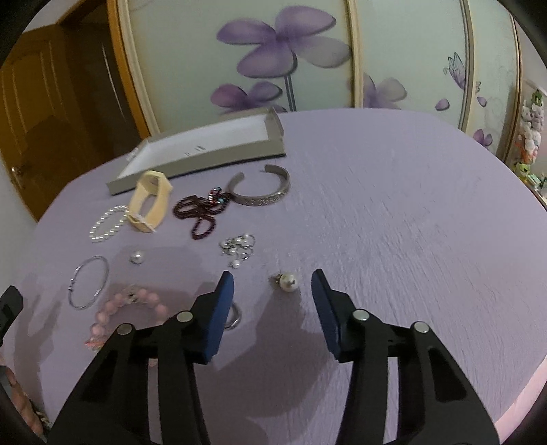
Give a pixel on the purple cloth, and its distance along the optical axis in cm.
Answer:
(393, 223), 16.5 cm

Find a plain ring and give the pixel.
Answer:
(236, 317)

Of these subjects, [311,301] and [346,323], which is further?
[311,301]

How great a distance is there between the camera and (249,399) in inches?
3.40

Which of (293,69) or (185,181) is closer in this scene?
(185,181)

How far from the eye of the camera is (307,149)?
27.8cm

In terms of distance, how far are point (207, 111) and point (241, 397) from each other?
83.2cm

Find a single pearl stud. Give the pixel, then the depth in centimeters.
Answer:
(137, 257), 16.4 centimeters

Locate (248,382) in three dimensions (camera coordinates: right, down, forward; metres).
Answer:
(-0.014, 0.091, 0.094)

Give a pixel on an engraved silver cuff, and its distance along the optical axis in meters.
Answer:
(263,190), 0.218 meters

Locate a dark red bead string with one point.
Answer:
[202,212]

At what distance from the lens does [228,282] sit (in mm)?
110

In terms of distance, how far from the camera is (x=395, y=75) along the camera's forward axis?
0.64m

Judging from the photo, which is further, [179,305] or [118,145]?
[118,145]

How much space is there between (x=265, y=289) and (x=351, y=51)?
2.833 ft

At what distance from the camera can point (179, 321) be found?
0.233 feet

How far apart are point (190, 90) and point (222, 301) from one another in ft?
2.61

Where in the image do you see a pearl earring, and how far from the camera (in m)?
(288,281), 0.138 m

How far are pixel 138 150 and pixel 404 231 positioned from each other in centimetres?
47.6

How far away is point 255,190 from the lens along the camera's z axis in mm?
220

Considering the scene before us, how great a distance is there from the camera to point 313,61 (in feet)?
1.95

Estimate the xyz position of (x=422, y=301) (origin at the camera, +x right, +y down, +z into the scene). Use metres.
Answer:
(0.103, 0.054, 0.111)

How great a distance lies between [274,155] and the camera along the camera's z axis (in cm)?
27.4
